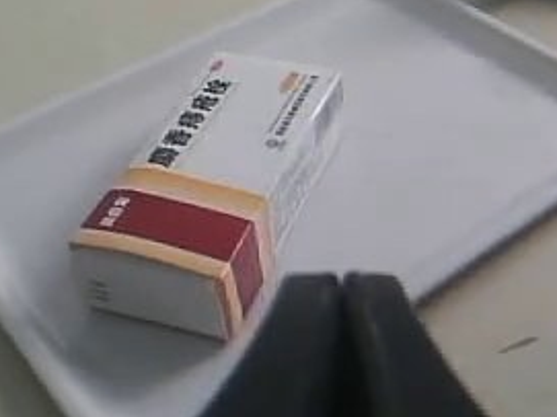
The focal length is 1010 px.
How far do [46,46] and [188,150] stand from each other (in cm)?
17.3

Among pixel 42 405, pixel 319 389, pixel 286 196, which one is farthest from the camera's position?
pixel 286 196

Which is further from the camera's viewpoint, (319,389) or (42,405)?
(42,405)

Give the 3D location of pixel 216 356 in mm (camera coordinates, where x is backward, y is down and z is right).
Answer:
(-355, 50, -21)

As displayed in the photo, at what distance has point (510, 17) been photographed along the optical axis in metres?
0.498

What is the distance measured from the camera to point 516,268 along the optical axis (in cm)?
37.1

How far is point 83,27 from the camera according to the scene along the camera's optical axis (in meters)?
0.531

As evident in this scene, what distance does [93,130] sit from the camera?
1.506 feet

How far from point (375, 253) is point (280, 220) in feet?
0.123

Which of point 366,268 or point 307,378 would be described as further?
point 366,268

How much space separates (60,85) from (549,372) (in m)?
0.273

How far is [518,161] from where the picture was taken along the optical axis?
414 millimetres

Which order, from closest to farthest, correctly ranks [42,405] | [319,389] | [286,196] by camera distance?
1. [319,389]
2. [42,405]
3. [286,196]

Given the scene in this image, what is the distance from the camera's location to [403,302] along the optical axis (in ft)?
0.351

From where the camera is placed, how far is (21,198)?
16.89 inches

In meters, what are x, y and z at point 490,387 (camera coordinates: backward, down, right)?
(-0.334, 0.057, 0.069)

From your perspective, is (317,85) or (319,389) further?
(317,85)

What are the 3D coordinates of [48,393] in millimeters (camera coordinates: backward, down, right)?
(-355, 60, -76)

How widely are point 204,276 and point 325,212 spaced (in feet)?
0.257

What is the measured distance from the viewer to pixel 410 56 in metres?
0.478

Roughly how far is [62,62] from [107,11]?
0.165 feet

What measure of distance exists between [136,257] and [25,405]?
0.059 meters

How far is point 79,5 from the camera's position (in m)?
0.551
